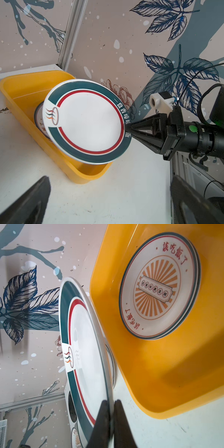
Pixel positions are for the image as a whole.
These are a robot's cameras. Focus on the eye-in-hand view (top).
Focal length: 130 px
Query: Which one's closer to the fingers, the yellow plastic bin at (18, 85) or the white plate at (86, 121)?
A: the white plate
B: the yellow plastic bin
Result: A
